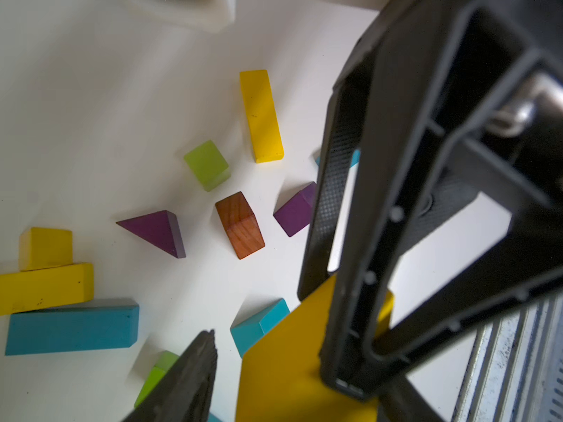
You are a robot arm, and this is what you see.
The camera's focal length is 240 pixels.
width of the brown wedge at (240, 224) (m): 0.029
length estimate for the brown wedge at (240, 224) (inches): 2.2
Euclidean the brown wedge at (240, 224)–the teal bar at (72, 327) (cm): 15.6
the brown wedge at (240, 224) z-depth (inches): 8.3
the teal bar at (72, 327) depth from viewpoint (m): 0.193
